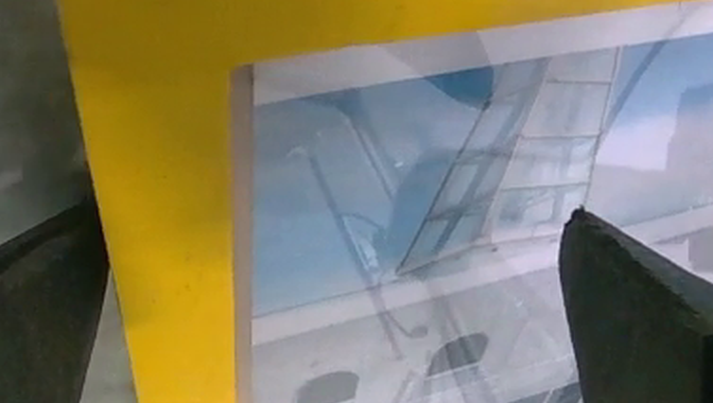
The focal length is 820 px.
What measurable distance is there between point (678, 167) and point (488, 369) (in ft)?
0.28

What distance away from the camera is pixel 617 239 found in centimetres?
12.2

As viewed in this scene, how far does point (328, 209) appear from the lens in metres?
0.16

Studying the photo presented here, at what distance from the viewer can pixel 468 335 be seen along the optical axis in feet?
0.73

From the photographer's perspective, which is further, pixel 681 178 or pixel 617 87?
pixel 681 178

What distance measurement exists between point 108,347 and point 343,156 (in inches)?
2.99

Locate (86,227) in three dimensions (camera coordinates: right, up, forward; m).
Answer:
(-0.044, -0.004, 0.135)

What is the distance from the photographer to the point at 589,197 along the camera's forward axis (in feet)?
0.64

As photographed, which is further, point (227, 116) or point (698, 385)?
point (227, 116)

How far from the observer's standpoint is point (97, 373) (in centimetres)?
19.3

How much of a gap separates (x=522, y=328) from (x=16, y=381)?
153 mm

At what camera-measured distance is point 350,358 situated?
0.21 metres

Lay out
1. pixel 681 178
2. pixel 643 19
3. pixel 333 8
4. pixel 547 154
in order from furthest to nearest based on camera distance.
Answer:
pixel 681 178
pixel 547 154
pixel 643 19
pixel 333 8

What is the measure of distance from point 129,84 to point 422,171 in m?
0.07

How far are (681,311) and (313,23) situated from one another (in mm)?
59

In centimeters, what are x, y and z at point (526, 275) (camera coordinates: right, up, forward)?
(4.4, -1.9, 21.1)

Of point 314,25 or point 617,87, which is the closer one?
point 314,25

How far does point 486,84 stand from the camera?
0.15 m

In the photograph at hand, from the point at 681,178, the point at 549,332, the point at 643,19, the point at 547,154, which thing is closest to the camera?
the point at 643,19

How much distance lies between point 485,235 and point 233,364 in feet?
0.21

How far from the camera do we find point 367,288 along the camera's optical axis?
0.618ft

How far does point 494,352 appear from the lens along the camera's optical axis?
238 mm

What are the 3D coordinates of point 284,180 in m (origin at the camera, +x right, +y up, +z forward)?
(-0.013, 0.004, 0.149)
